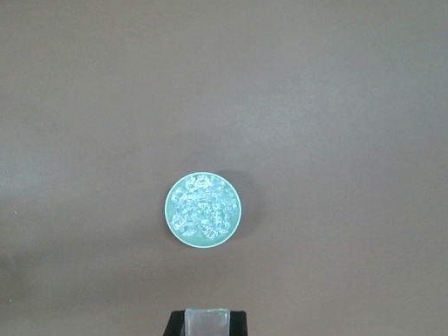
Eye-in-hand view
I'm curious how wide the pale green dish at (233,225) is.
137 millimetres
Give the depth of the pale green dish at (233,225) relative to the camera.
604 millimetres
